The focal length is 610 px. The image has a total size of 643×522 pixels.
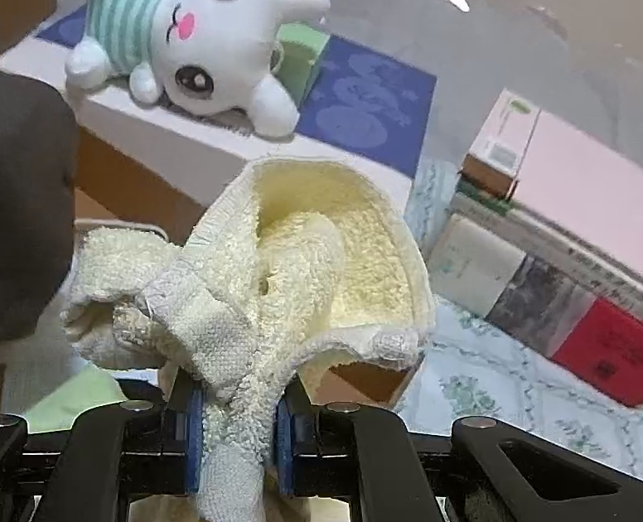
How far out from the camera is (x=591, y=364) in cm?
45.6

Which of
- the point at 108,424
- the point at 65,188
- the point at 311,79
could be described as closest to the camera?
the point at 108,424

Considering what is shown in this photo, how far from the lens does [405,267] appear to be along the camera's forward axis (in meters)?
0.15

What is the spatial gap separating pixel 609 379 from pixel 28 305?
1.380 feet

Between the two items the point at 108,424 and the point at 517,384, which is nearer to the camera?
the point at 108,424

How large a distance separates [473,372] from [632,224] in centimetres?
17.6

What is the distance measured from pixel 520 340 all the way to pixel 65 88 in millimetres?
409

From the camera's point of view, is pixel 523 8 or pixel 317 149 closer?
pixel 317 149

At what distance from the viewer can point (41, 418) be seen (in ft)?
0.91

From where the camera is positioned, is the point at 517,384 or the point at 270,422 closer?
the point at 270,422

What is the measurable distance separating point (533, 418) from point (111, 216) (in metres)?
0.34

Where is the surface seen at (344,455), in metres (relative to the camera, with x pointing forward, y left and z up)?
(0.095, -0.004, -0.030)

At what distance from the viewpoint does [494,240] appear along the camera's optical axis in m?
0.45

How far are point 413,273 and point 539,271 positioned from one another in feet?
1.06

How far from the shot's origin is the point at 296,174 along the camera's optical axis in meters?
0.15

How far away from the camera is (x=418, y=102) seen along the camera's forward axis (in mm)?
577

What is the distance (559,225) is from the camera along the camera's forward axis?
1.381ft

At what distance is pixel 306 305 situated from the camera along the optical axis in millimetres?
132

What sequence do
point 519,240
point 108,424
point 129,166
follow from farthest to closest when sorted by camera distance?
point 519,240
point 129,166
point 108,424

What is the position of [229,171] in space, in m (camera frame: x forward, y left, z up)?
(0.448, 0.066, 0.065)

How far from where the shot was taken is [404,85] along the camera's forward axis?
0.60m

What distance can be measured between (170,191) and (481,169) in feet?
0.72

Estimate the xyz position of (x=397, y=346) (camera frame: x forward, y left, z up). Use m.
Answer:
(0.135, -0.017, -0.019)
